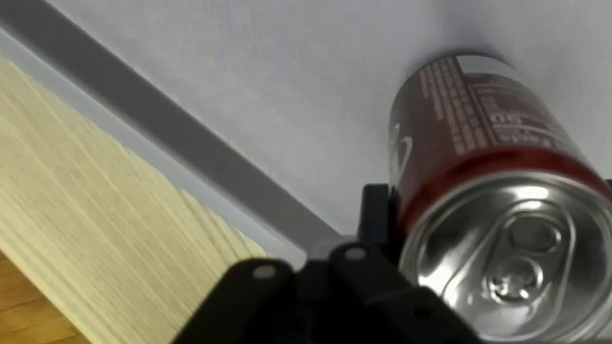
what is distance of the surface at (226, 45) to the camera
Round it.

I'd say 23 cm.

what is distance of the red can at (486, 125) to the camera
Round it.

I'd say 15 cm.

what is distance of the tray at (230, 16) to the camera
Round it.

I'd say 22 cm.

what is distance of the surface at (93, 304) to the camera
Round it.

I'd say 31 cm.

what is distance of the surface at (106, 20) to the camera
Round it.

I'd say 23 cm.

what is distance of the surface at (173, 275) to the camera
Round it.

I'd say 29 cm.

